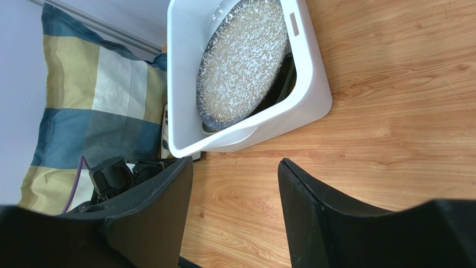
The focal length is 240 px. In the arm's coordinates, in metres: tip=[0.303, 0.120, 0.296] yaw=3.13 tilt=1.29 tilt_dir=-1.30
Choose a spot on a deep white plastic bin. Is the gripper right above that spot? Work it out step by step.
Deep white plastic bin: at (233, 142)
Where the gripper would land: (373, 186)
Offset right in the picture: about -0.166 m
Offset up in the picture: about 0.076 m
Picture right, in the arm's axes = (cos(yaw), sin(yaw)) = (cos(3.13), sin(3.13)) = (-1.000, 0.012)
Picture up, in the arm's axes = (-sin(yaw), cos(yaw)) = (-0.012, -1.000)
Move = offset right * picture right + offset up * picture up = -0.166 * (-1.000, 0.012) + 0.076 * (-0.012, -1.000) = (0.165, -0.078) m
New position = tip + move = (0.303, 0.120) + (0.165, -0.078) = (0.468, 0.042) m
Distance to move = sqrt(0.165^2 + (-0.078)^2) = 0.183 m
Lined up (within 0.02 m)? 0.183 >= 0.02, so no
